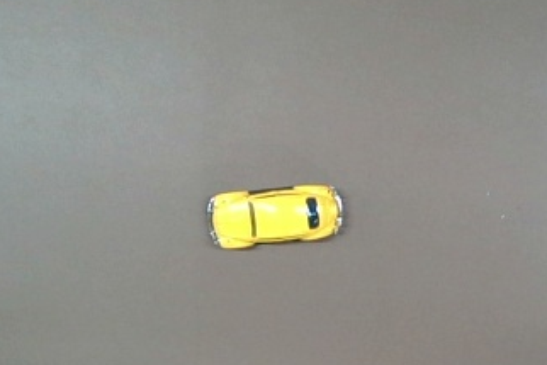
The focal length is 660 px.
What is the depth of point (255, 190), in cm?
56.2
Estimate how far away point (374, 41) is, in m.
0.552
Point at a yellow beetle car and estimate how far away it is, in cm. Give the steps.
Location: (245, 219)
Edges: (208, 223), (341, 208)
Size in pixels = √((341 − 208)² + (223 − 208)²) = 134 px
Real size ≈ 11.2 cm
Depth = focal length × real size / size in pixels = 660 × 11.2 / 134 = 55.2 cm
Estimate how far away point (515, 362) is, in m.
0.580
